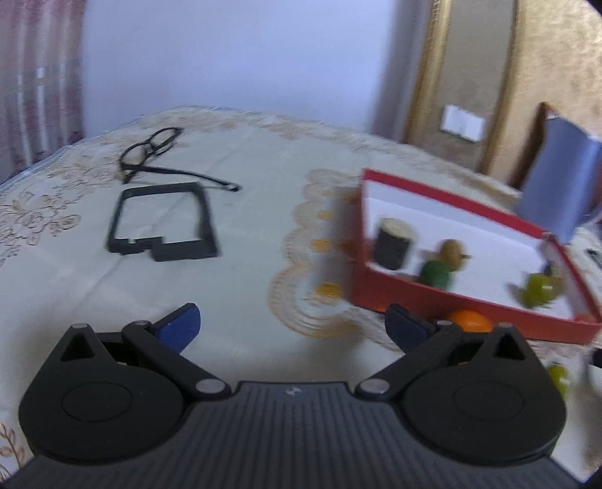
1. What is the depth value of the orange @ (468, 320)?
Roughly 0.141 m
2. Is point (73, 378) nearer to the point the photo was taken from than point (206, 341)? Yes or no?
Yes
3. Please identify which of point (308, 176) and point (370, 348) is nearest the camera.
Point (370, 348)
4. Point (198, 188) or point (377, 421): which one is nearer the camera?
Point (377, 421)
5. How far from point (73, 378) is the orange @ (468, 320)?
Roughly 0.188 m
6. the depth at point (345, 216)?
Roughly 0.279 m
